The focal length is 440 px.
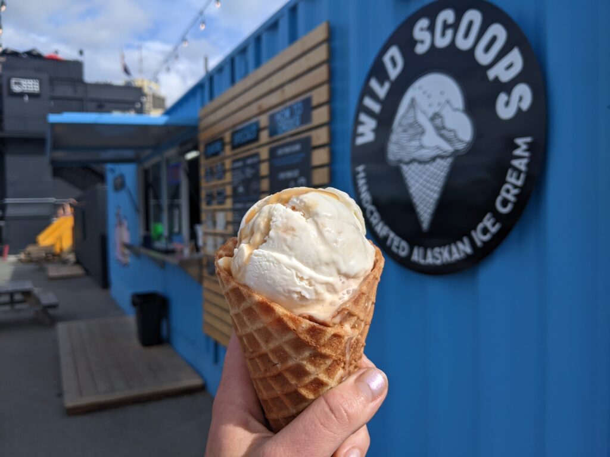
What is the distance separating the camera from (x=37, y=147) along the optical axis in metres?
22.9

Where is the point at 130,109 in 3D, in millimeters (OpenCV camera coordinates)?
(-10155, -6903, 25703)

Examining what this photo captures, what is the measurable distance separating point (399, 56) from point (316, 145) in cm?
103

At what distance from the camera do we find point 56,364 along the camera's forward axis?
6.77 metres

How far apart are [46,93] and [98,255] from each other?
13.6 meters

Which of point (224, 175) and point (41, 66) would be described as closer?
point (224, 175)

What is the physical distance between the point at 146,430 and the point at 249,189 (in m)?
2.77

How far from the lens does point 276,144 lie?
12.9ft

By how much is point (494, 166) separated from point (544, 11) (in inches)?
26.8

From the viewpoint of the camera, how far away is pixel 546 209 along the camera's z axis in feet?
6.27

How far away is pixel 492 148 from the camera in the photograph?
206 centimetres

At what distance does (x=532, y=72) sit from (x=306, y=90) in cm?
198

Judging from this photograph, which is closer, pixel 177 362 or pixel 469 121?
pixel 469 121

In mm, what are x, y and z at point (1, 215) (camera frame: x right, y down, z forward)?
(-15592, -658, 22734)

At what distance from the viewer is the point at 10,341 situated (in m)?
7.91

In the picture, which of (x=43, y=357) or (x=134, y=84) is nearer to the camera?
(x=43, y=357)

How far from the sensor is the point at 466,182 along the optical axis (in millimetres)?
2217

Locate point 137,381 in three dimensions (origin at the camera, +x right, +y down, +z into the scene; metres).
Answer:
(-2.11, 1.93, 5.60)

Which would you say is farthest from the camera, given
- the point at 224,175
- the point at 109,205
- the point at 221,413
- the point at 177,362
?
the point at 109,205

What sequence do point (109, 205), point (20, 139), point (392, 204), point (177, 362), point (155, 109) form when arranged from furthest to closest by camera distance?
point (155, 109), point (20, 139), point (109, 205), point (177, 362), point (392, 204)

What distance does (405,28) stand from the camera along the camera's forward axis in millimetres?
2521

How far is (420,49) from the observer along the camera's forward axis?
7.98 ft

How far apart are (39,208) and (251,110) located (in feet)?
75.6
